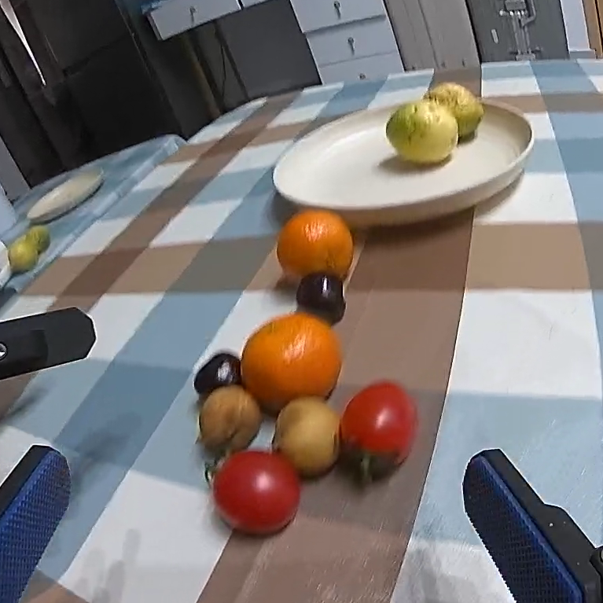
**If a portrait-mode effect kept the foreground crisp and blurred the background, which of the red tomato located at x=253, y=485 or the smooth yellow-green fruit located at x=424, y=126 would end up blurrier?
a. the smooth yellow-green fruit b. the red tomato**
a

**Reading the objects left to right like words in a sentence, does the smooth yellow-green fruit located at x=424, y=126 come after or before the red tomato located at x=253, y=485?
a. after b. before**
a

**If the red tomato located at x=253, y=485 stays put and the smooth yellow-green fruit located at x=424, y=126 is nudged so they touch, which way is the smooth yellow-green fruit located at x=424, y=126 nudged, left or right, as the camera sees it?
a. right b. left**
b

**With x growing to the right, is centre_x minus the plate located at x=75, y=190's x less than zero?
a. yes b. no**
b

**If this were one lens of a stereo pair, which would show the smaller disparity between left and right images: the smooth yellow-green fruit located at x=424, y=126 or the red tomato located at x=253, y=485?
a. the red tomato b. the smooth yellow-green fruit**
b

